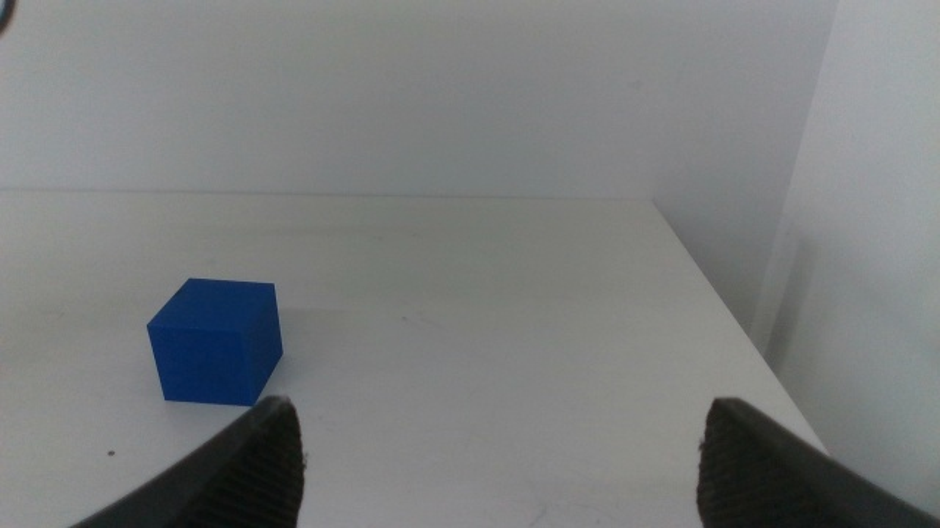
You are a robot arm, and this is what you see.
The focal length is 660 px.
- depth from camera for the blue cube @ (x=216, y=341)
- 35.1 cm.
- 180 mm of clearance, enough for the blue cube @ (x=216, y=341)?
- Yes.
